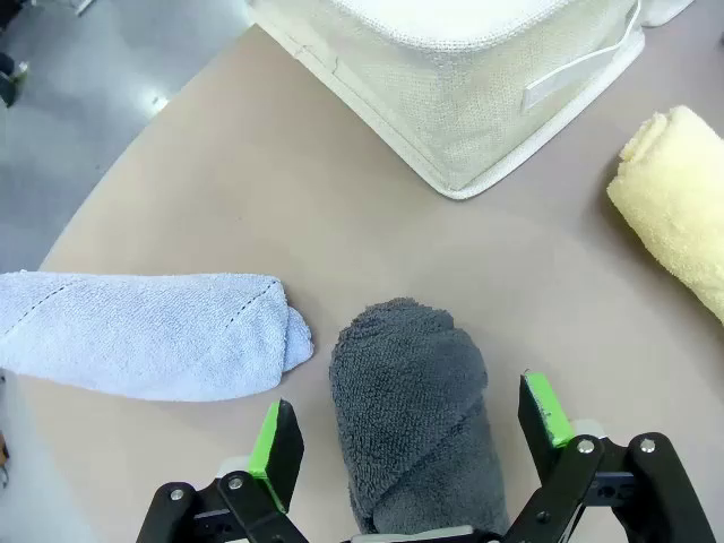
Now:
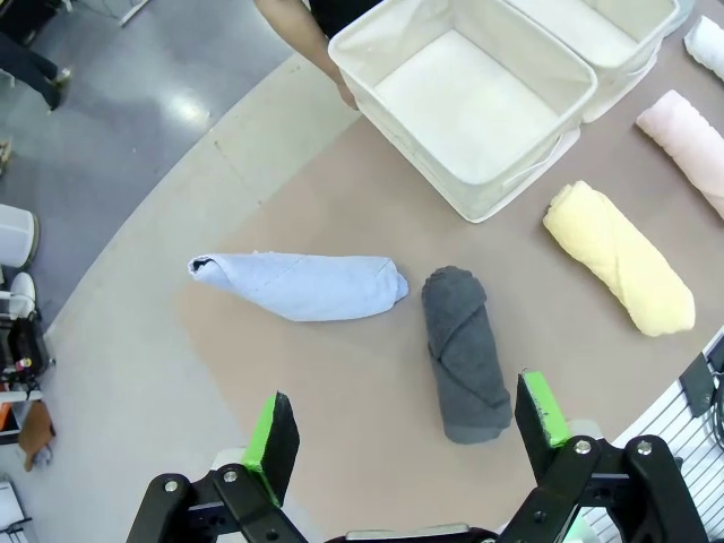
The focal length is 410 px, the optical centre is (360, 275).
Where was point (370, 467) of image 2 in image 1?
out of view
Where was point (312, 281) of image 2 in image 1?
[82, 335]
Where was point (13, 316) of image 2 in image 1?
out of view
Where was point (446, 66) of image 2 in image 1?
out of view
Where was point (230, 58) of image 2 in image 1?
[182, 39]
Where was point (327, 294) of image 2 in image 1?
[123, 363]
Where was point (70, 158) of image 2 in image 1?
[22, 158]
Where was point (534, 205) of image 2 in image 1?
[584, 161]
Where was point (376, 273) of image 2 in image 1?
[233, 313]
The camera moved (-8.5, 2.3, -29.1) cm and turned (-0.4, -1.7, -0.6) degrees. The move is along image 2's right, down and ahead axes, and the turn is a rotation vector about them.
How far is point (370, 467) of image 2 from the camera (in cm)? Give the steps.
Match in image 1: out of view, so can't triangulate
Estimated depth ≈ 53.3 cm
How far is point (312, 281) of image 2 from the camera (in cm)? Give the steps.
Match in image 1: (82, 335)
Lens distortion: too large to triangulate
Estimated depth ≈ 47.3 cm
